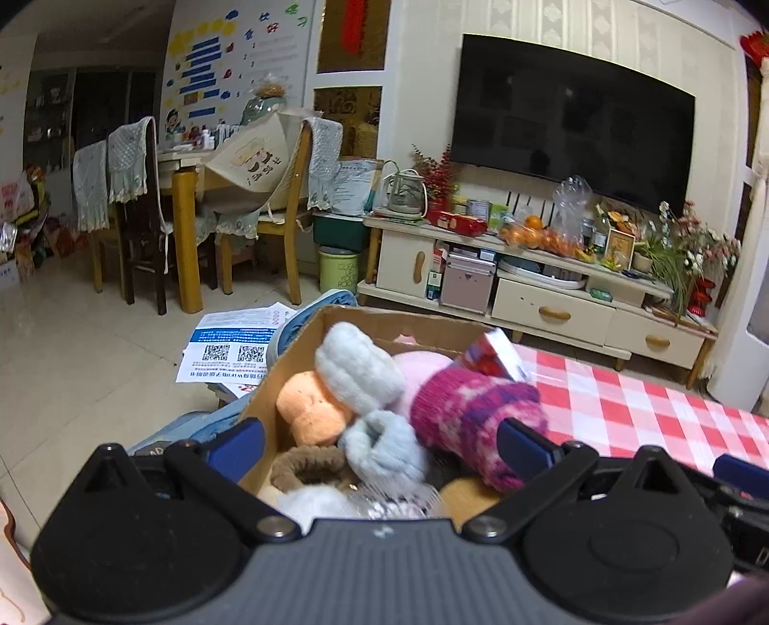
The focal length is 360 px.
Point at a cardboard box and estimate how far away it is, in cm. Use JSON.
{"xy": [444, 335], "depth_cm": 38.9}
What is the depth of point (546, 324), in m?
1.32
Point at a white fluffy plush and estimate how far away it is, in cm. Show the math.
Pixel: (359, 372)
Edges: (323, 342), (392, 401)
Apparent size = sqrt((392 - 323)^2 + (401 - 342)^2) = 91 px
Actual size ≈ 7.1 cm
Distance = focal length * actual size / apparent size = 360 * 7.1 / 91 = 28.1 cm
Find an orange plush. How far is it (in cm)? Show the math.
Pixel: (308, 406)
Edges: (284, 385), (336, 440)
Apparent size = sqrt((336 - 284)^2 + (440 - 385)^2) = 76 px
Actual size ≈ 6.2 cm
Distance = focal length * actual size / apparent size = 360 * 6.2 / 76 = 29.4 cm
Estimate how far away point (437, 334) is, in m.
0.39
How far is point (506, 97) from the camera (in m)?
1.20
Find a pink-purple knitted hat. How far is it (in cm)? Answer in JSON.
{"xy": [460, 406], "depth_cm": 20.9}
